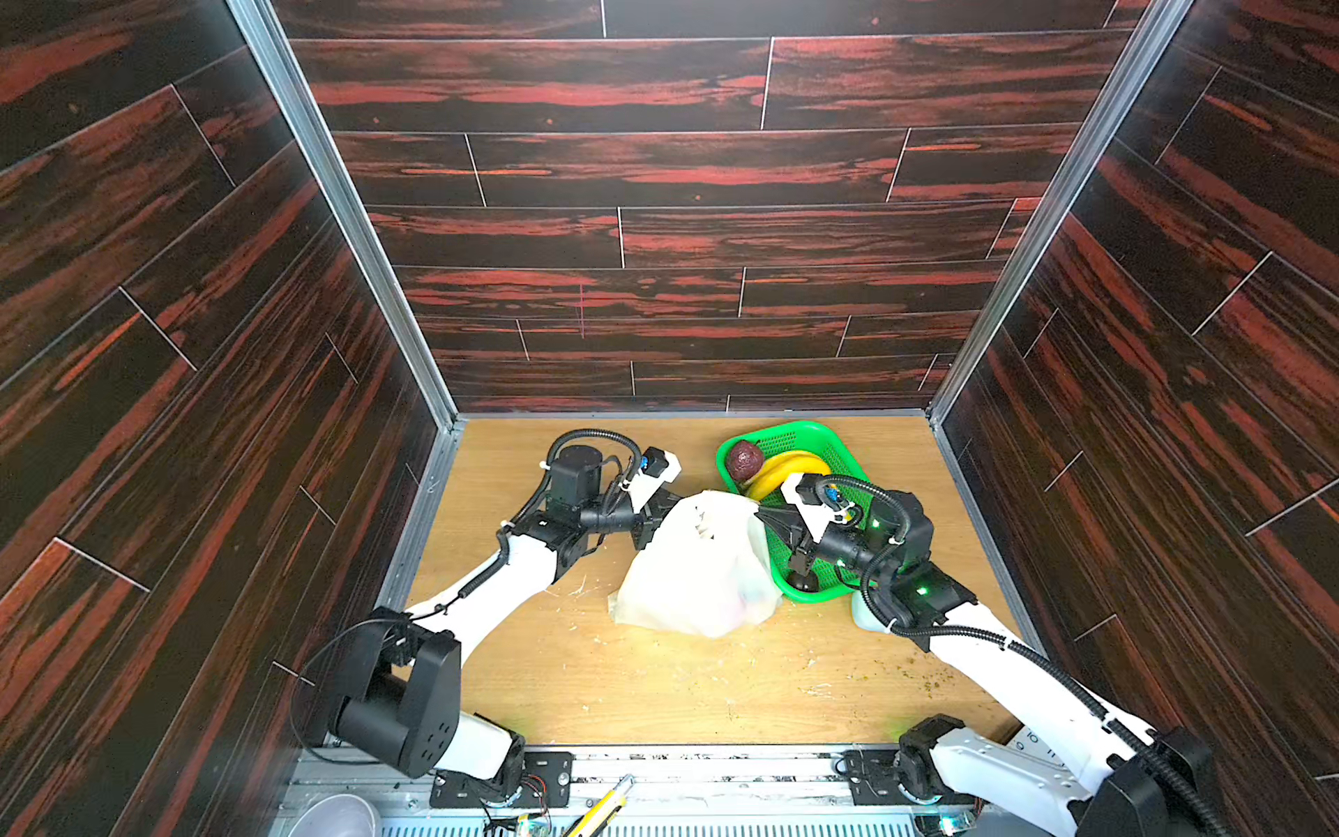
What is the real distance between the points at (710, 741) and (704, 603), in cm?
21.0
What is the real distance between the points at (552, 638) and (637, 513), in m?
0.340
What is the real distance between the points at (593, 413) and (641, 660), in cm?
61.2
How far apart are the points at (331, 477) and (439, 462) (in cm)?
35.1
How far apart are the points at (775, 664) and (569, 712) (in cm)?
34.9
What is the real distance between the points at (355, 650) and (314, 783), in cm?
51.9
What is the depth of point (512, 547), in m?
0.594
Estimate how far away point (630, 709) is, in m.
0.825
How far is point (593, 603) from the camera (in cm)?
92.6
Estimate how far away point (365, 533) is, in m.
0.939
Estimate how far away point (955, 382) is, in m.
1.156
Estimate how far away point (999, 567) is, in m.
1.025
